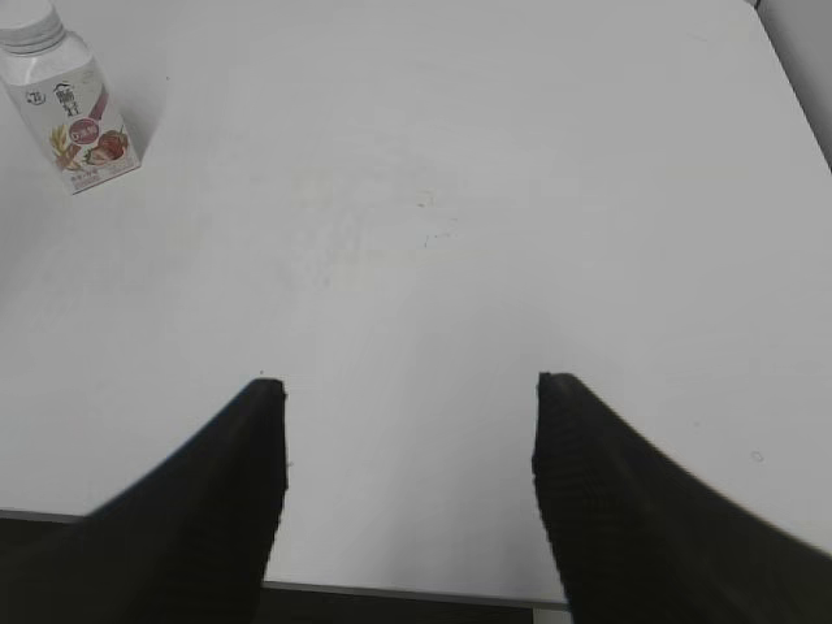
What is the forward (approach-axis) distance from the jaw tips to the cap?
30.0cm
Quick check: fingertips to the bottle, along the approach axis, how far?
30.3cm
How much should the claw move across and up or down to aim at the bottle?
Left 20.8cm, up 3.1cm
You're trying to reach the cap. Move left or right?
Left
